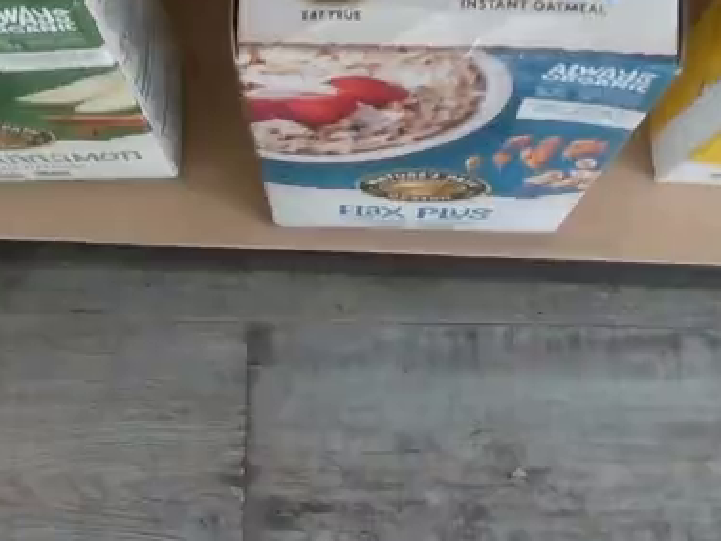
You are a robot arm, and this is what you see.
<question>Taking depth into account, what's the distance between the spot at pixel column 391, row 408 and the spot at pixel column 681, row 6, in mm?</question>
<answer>305 mm.</answer>
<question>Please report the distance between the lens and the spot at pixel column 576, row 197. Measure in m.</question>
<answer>0.451 m.</answer>
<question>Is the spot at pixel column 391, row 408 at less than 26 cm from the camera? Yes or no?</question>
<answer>No.</answer>
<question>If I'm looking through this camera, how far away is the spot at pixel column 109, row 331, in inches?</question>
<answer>23.2 in.</answer>
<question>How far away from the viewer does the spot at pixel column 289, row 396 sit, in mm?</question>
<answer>585 mm.</answer>
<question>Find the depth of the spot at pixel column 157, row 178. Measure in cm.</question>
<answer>52.0 cm.</answer>
